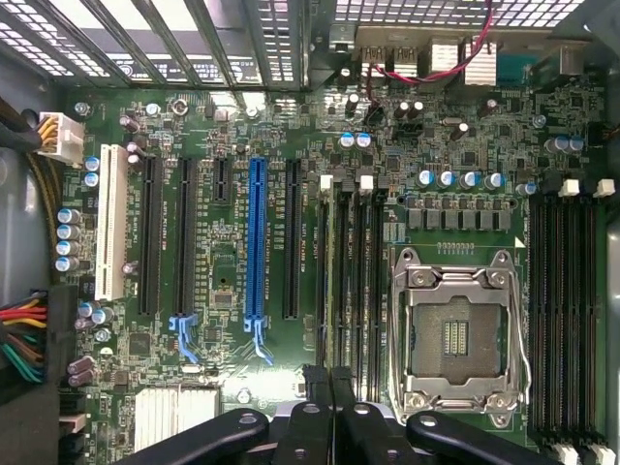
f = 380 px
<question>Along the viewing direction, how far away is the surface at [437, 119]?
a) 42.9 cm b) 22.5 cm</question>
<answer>b</answer>
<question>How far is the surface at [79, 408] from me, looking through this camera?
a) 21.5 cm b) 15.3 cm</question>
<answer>a</answer>
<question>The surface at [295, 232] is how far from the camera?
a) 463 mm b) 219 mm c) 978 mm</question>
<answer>b</answer>
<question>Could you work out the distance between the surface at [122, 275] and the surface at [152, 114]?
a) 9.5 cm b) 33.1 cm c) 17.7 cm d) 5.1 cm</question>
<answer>a</answer>
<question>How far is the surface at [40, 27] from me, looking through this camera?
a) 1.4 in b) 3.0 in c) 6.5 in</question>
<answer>c</answer>
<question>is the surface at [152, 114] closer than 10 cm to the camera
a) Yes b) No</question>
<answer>b</answer>
